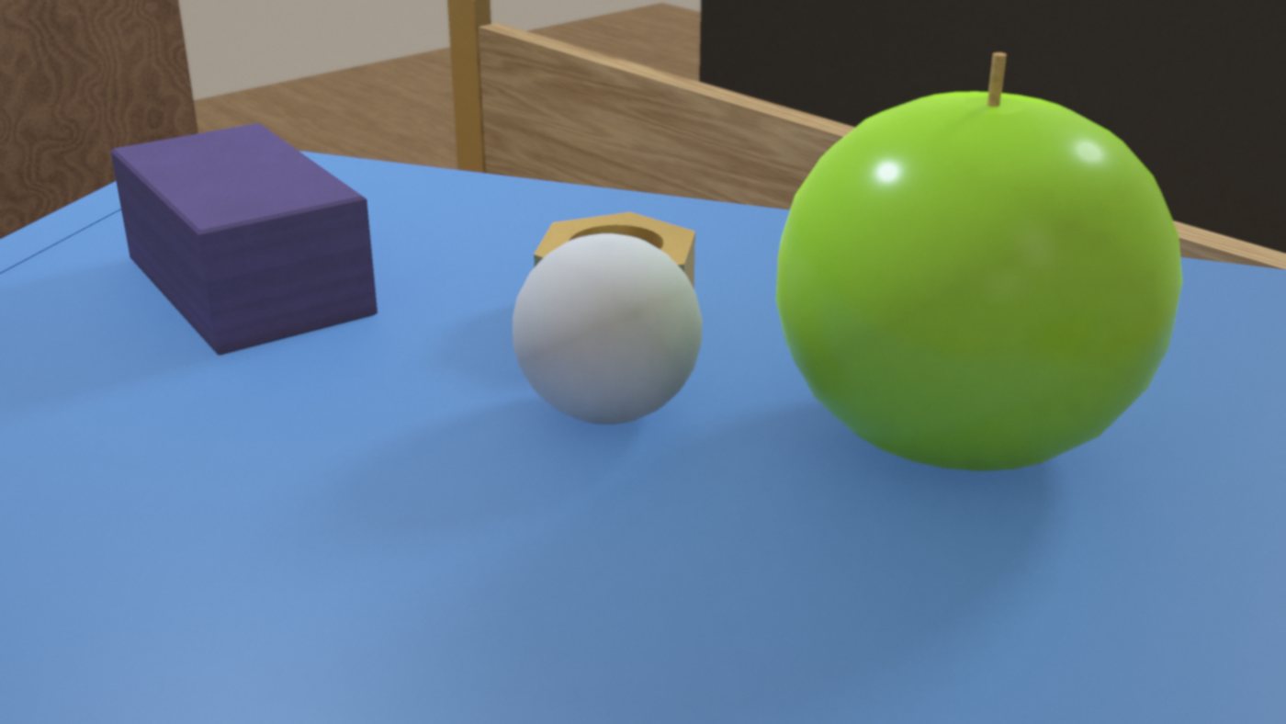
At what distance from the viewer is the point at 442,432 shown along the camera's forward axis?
31.1 centimetres

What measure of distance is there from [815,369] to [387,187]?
0.217 m

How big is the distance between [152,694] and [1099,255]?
0.184 metres

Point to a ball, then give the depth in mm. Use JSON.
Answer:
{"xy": [607, 329], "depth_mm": 289}

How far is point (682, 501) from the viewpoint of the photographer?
286 mm

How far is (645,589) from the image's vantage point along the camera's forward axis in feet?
0.851

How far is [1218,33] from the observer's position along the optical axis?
1.203 meters

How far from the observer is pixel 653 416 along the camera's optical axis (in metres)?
0.318

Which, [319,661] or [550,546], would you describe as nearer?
[319,661]

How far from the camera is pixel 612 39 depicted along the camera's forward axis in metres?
6.111

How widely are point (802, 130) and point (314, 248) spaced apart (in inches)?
24.28

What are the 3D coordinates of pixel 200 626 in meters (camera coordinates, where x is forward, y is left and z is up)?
(0.249, 0.080, -0.048)

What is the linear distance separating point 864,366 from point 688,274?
9.7cm

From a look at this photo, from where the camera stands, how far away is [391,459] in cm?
30.1

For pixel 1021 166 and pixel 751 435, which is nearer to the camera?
pixel 1021 166

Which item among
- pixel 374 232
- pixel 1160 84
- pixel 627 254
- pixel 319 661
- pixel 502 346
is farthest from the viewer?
pixel 1160 84

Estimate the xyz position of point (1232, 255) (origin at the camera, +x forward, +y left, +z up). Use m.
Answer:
(0.724, -0.308, 0.056)

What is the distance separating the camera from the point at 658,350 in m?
0.292
